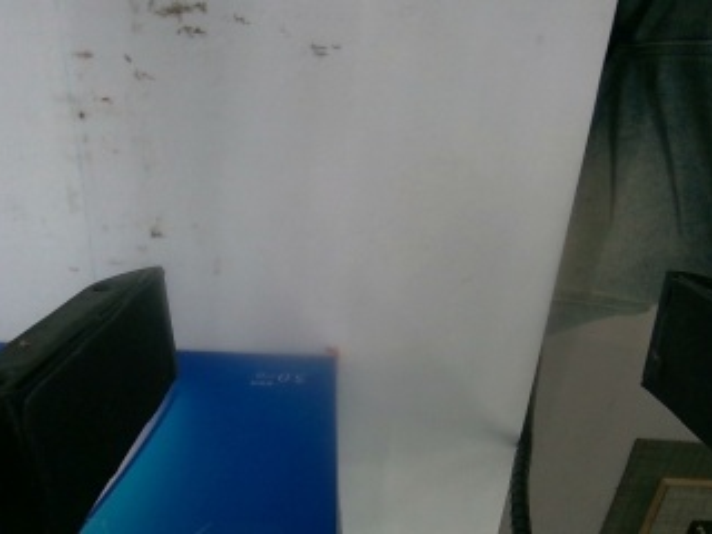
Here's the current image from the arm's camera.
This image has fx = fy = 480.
[INFO] the spot at <252, 114> range from camera: 27.3 cm.
[INFO] the spot at <597, 310> range from camera: 45.0 cm.
[INFO] the spot at <310, 90> range from camera: 27.1 cm.
[INFO] the spot at <532, 74> range from camera: 27.3 cm.
[INFO] the spot at <250, 285> range from camera: 30.8 cm.
[INFO] the spot at <604, 181> range from camera: 42.5 cm.
[INFO] Euclidean the spot at <604, 181>–the spot at <597, 310>: 12.0 cm.
[INFO] estimated depth of the spot at <270, 439>: 25.1 cm.
